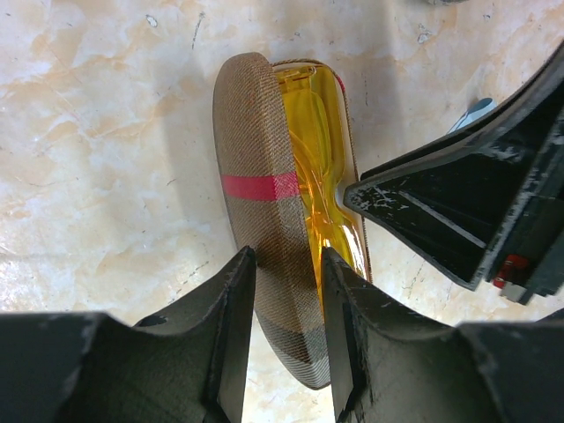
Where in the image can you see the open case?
[350, 122]

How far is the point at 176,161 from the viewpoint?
0.611ft

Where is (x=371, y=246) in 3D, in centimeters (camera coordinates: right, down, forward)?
(6.0, 2.4, 24.2)

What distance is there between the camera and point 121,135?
0.175 m

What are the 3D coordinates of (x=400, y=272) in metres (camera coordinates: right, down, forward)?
(0.085, 0.045, 0.256)

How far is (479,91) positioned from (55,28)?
0.265m

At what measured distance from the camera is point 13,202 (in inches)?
6.45

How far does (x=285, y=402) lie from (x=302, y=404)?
0.015 metres

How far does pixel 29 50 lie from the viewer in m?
0.155

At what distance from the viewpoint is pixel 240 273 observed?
0.110 metres

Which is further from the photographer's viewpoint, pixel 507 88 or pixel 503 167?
pixel 507 88

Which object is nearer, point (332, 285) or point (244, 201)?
point (332, 285)

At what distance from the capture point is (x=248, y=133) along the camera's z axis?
0.130 metres

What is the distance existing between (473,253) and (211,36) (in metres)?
0.167

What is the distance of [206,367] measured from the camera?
63 mm

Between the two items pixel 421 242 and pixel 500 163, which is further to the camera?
pixel 421 242

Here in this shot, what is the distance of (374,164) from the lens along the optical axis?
0.755 feet

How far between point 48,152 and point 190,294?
0.413ft
